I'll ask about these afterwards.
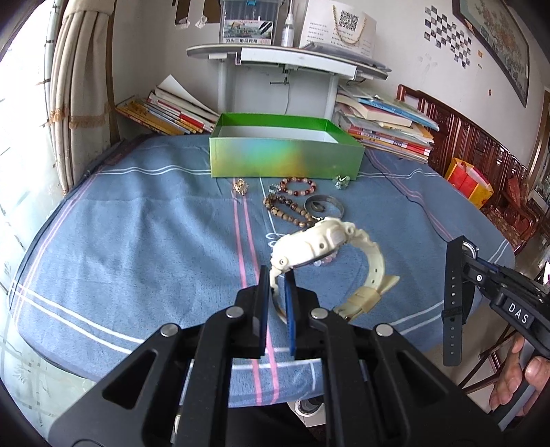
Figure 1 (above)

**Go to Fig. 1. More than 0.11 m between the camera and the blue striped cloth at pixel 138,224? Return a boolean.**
true

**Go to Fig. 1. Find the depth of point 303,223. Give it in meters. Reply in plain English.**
The picture puts point 303,223 at a depth of 0.274 m.

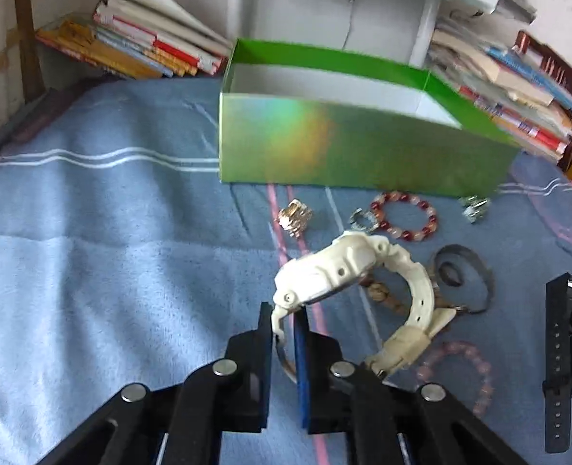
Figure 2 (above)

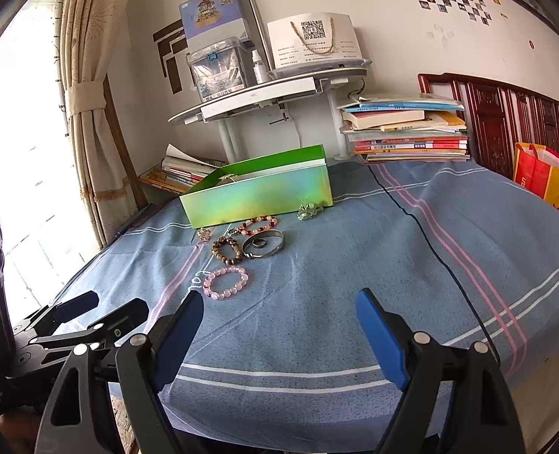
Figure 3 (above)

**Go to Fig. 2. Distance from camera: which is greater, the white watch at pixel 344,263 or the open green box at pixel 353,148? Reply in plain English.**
For the white watch at pixel 344,263 versus the open green box at pixel 353,148, the deeper object is the open green box.

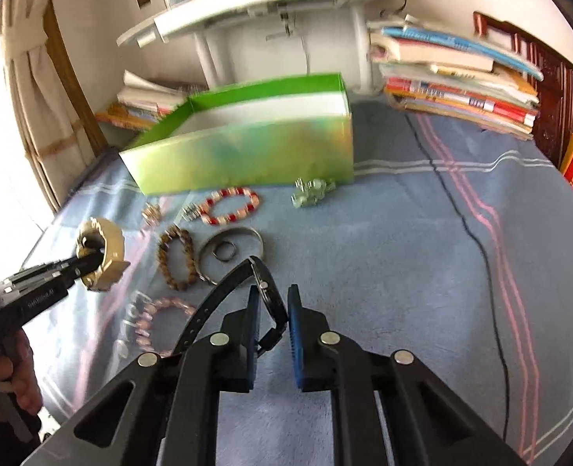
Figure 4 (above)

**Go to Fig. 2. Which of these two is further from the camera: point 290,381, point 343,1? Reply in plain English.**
When point 290,381 and point 343,1 are compared by camera distance, the farther is point 343,1.

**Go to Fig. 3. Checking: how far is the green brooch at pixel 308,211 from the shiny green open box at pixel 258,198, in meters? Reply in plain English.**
As the crow flies, the green brooch at pixel 308,211 to the shiny green open box at pixel 258,198 is 0.090 m.

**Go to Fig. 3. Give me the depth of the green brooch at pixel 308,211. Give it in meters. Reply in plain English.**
Measured from the camera, the green brooch at pixel 308,211 is 0.359 m away.

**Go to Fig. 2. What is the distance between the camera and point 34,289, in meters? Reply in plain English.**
The camera's distance to point 34,289 comes out to 0.136 m.

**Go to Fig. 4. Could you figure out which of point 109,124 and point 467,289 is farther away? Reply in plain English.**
Of point 109,124 and point 467,289, the one sitting further away is point 109,124.

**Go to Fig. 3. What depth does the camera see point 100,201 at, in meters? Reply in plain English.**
Relative to the camera, point 100,201 sits at a depth of 0.483 m.

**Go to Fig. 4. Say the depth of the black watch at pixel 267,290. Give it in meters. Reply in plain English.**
The distance from the camera to the black watch at pixel 267,290 is 0.111 m.

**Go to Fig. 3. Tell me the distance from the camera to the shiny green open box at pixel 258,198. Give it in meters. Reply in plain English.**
The camera is separated from the shiny green open box at pixel 258,198 by 0.388 m.

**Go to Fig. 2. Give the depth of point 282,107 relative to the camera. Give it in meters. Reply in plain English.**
Point 282,107 lies at roughly 0.180 m from the camera.

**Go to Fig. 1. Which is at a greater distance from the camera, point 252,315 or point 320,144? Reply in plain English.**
Between point 252,315 and point 320,144, the one lying at greater depth is point 320,144.

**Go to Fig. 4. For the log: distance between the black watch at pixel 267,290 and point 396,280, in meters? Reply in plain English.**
Measured point to point, the black watch at pixel 267,290 and point 396,280 are 0.101 m apart.

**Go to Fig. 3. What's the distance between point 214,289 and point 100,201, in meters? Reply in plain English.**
The distance of point 214,289 from point 100,201 is about 0.489 m.

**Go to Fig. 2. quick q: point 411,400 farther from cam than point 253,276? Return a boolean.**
false

